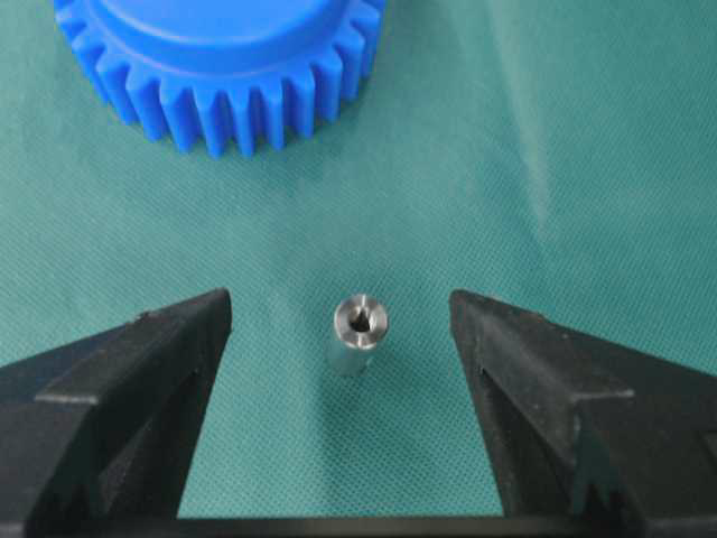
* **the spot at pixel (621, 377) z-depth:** 10 centimetres.
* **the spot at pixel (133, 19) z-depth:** 18 centimetres.
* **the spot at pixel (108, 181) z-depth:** 20 centimetres.
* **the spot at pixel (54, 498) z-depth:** 8 centimetres.
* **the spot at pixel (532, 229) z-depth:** 21 centimetres.
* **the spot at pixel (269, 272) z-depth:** 20 centimetres.
